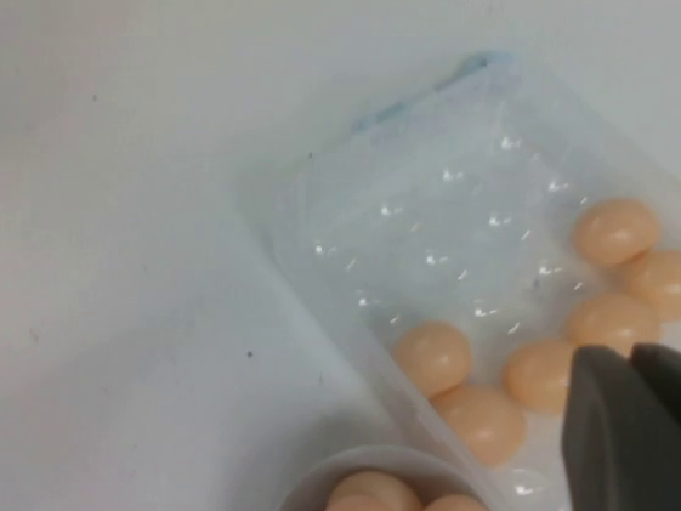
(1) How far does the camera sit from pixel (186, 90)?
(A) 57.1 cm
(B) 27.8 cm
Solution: A
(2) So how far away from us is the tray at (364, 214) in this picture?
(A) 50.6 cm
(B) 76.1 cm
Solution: A
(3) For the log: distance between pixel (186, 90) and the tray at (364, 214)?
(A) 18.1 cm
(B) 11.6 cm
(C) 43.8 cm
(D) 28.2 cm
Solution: A
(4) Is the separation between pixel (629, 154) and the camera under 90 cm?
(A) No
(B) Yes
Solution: B
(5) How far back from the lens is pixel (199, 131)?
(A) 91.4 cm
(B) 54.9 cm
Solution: B
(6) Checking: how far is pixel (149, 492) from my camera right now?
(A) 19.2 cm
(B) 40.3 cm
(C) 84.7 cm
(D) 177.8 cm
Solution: B
